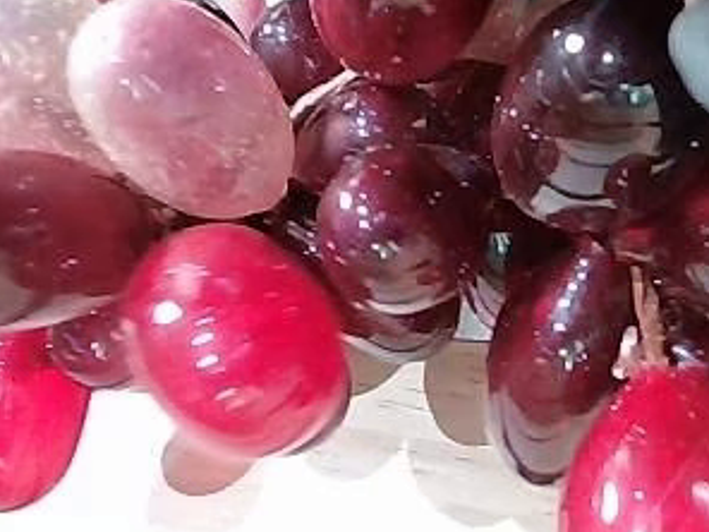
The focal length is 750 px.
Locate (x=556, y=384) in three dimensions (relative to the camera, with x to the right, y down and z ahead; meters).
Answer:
(0.026, 0.015, 0.095)

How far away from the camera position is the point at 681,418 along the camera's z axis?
0.084 m

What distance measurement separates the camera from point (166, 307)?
101mm

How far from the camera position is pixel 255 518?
0.139 m

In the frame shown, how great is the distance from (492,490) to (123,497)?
0.222ft

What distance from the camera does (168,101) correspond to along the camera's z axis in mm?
95

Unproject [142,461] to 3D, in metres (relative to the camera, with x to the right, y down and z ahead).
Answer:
(-0.038, 0.036, 0.152)

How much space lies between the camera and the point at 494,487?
5.03 inches

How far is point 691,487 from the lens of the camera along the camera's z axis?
0.265 ft

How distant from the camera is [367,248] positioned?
0.096m

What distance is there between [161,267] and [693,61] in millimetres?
70

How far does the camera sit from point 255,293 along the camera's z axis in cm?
10.2

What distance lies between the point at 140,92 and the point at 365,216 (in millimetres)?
30

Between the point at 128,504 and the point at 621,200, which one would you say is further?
the point at 128,504

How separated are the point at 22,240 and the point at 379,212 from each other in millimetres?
43

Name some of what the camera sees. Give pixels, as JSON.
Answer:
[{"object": "red grapes", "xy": [334, 219]}]

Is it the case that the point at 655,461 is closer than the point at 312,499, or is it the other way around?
the point at 655,461
